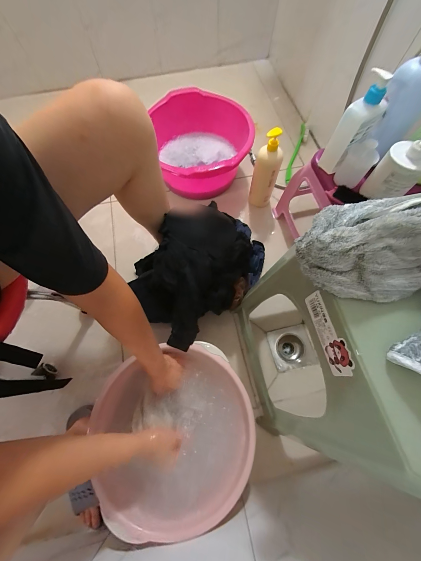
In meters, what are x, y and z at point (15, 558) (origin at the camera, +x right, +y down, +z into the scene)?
(-0.410, 0.586, 0.471)

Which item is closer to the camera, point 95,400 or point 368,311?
point 368,311

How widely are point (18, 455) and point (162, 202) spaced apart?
482 millimetres

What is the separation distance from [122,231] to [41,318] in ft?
1.311

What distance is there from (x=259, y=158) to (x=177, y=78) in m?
0.720

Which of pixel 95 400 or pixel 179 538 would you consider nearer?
pixel 179 538

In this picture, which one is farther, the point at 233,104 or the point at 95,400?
the point at 233,104

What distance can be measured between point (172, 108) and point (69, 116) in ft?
2.319

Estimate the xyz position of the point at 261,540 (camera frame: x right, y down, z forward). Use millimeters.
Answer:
(86, 438, 376)

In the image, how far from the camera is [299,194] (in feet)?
2.694

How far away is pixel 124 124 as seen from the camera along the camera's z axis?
0.330m

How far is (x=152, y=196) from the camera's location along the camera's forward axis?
46.8cm

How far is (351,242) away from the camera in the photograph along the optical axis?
19.3cm

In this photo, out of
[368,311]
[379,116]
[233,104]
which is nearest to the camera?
[368,311]

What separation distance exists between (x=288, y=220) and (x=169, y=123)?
61.9 centimetres

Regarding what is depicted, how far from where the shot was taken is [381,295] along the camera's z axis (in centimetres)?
21.1

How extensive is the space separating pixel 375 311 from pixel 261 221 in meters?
0.771

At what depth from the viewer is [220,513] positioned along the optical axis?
1.413 feet

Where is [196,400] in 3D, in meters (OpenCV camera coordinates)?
(-0.033, 0.288, 0.538)

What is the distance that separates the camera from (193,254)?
1.654ft

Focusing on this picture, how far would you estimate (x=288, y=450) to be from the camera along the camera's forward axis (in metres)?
0.605

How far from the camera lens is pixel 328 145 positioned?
0.536 metres

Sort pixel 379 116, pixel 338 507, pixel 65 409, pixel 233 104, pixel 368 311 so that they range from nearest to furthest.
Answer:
pixel 368 311
pixel 338 507
pixel 379 116
pixel 65 409
pixel 233 104
